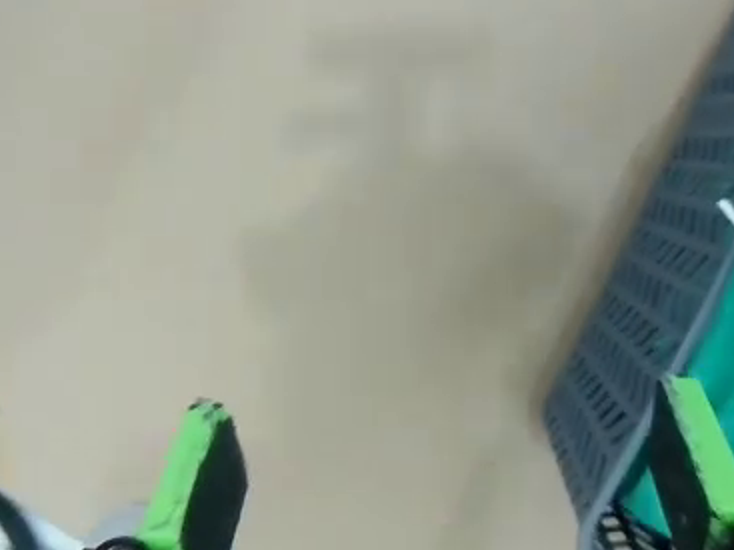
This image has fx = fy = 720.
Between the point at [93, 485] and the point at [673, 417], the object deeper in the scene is the point at [93, 485].
